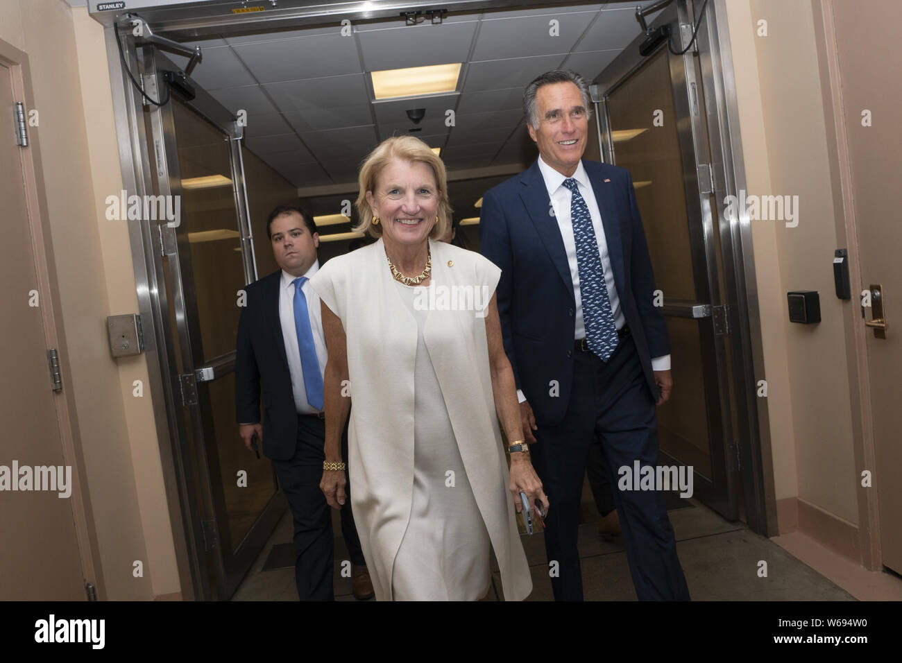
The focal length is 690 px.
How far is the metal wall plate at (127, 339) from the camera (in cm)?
281.4
